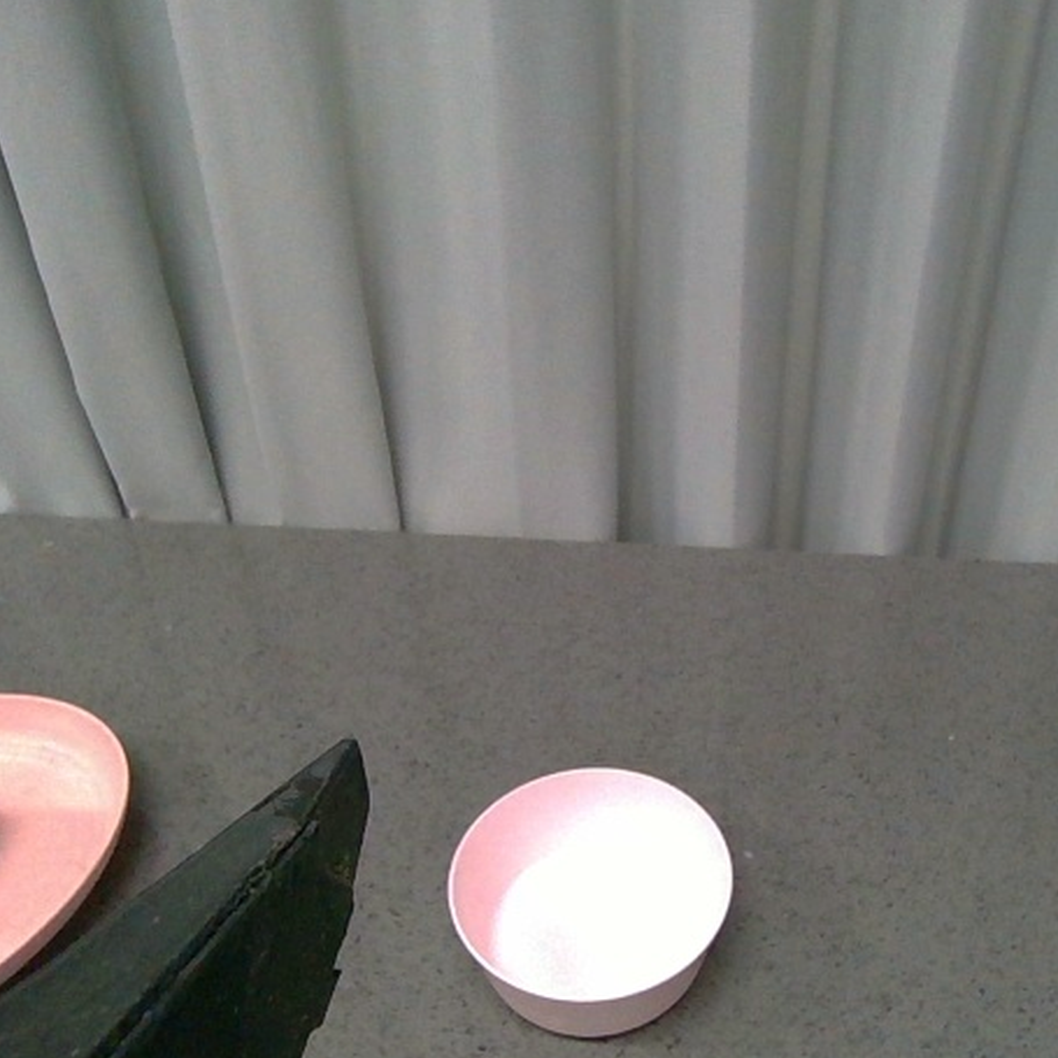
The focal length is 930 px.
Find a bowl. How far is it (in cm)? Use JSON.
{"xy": [594, 901], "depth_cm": 43.6}
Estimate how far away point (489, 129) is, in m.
0.58
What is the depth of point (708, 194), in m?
0.61
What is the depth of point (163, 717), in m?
0.55
